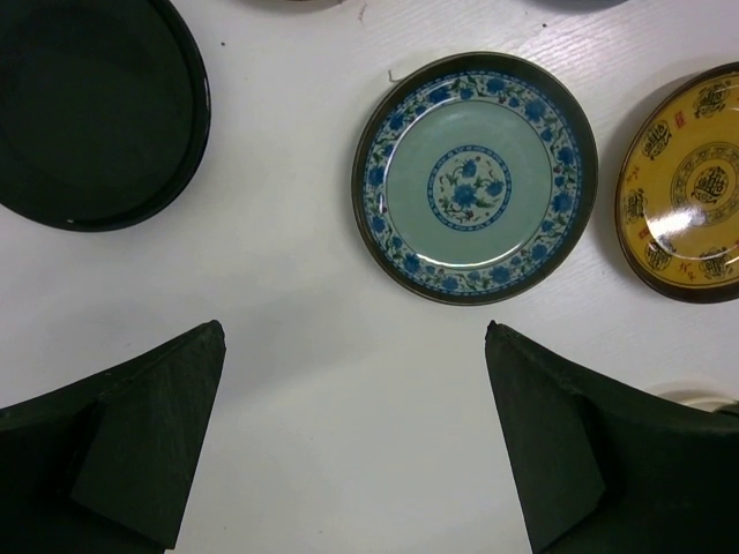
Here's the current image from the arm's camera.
Q: Depth to the blue-grey patterned plate at (473,178), please. (in centimeters) Use a full sentence.
A: From the lens, the blue-grey patterned plate at (473,178) is about 28.4 cm away.
Q: Tell me the distance from the viewpoint to point (673,344). (in centimeters) Use a full sentence.
A: Point (673,344) is at a depth of 32.9 cm.
Q: Distance of point (447,398) from the lens? (in centimeters) Use a full sentence.
A: The depth of point (447,398) is 32.9 cm.
Q: distance from camera to point (101,181)? (in centimeters) Use a full sentence.
A: The estimated depth of point (101,181) from the camera is 26.3 cm.
Q: is point (550,360) closer than 5 cm to the camera
A: No
Q: Quick check: how far is the blue-grey patterned plate at (473,178) from point (101,181)? (in centimeters) Use a full sentence.
A: The vector from the blue-grey patterned plate at (473,178) to point (101,181) has a length of 22.4 cm.
Q: Not the pixel distance, the real one: how far is point (550,360) from point (673,344)? (in centimeters) Use a full sentence.
A: distance from point (550,360) to point (673,344) is roughly 28.5 cm
